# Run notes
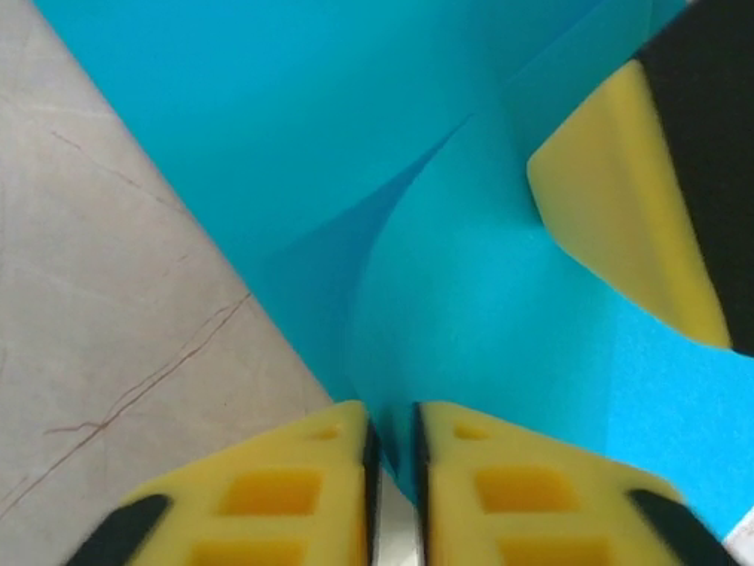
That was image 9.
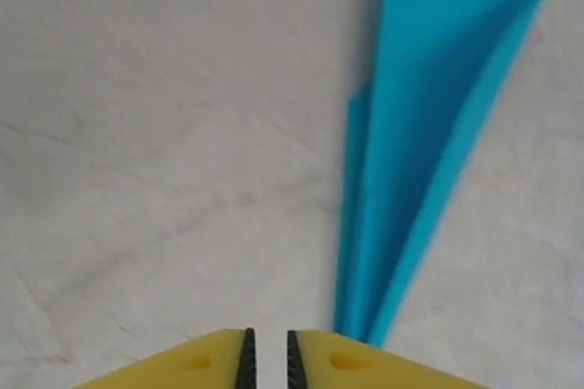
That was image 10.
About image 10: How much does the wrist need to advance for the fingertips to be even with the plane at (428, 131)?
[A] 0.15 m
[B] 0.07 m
[A]
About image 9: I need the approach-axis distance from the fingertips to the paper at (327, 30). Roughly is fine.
0.03 m
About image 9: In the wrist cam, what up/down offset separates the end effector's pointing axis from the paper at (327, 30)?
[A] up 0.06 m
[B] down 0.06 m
[A]
